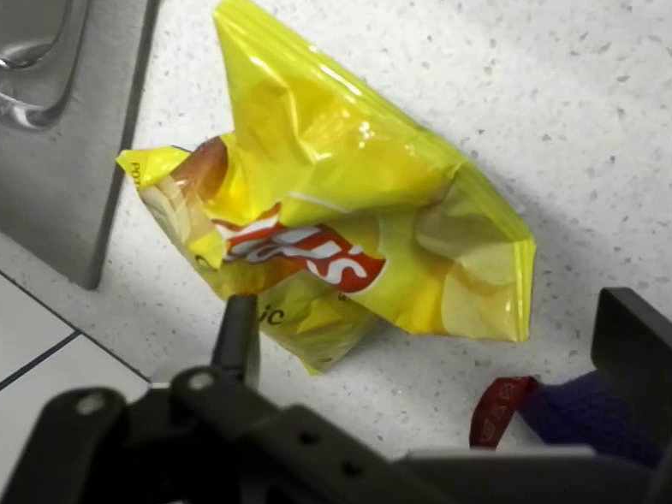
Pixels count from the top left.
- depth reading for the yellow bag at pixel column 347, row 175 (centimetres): 16.4
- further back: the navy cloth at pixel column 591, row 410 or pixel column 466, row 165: navy cloth at pixel column 591, row 410
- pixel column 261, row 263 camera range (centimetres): 19.8
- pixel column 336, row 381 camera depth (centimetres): 28.6
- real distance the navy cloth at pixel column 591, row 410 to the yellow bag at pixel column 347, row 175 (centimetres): 13.4
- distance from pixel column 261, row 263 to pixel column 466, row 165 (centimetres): 7.2
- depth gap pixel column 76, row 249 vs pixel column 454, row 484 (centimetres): 23.7
